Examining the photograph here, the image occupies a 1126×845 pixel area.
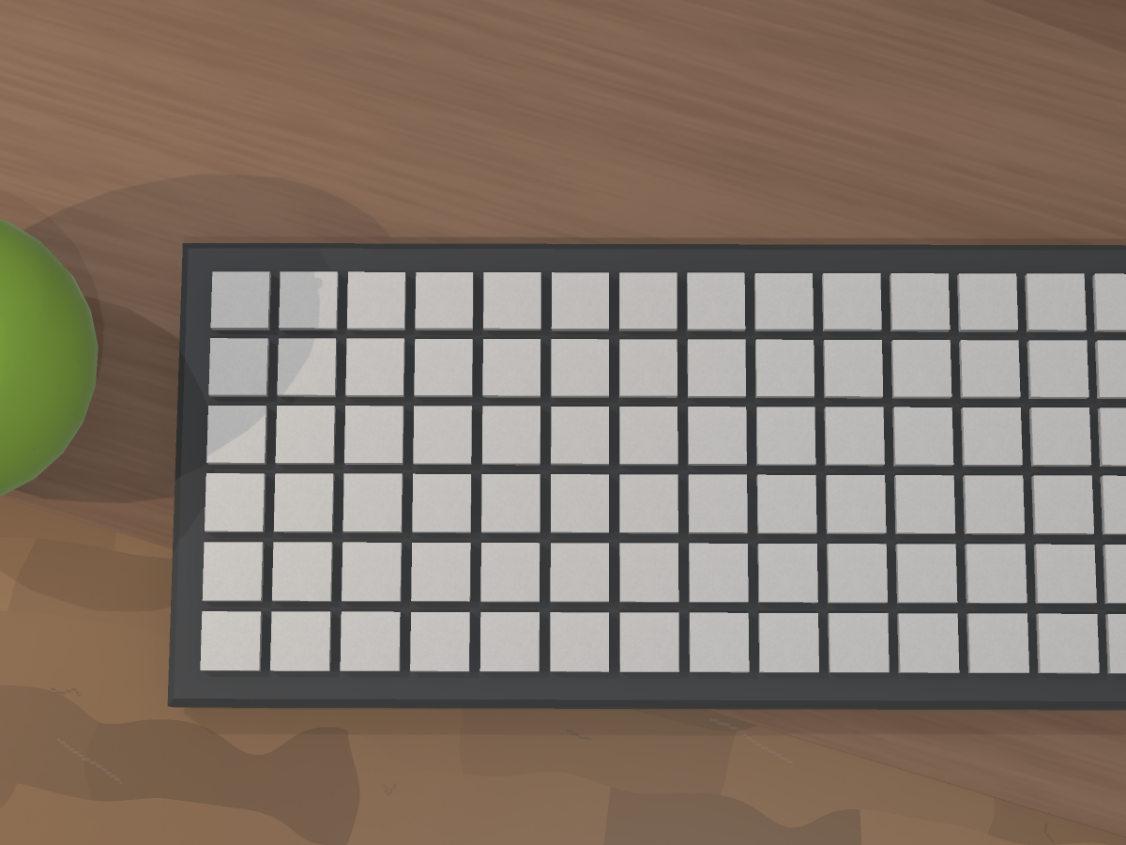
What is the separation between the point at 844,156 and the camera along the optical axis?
2.058 ft

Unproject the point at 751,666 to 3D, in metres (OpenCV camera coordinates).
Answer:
(0.051, 0.066, 0.589)

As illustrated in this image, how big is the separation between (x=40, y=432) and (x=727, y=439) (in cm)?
18.5

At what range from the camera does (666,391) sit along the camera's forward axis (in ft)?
1.964

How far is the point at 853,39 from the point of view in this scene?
63.3cm

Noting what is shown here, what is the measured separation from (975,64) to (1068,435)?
0.379 feet

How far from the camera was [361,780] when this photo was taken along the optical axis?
59.9 centimetres

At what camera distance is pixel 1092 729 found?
60.0 centimetres

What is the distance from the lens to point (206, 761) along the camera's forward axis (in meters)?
0.600

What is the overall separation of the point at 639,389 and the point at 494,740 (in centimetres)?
10.6

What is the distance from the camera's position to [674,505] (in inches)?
23.36

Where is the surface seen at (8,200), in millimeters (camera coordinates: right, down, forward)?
(-161, -64, 626)

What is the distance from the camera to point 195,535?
0.595 m

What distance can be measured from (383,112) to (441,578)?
140mm
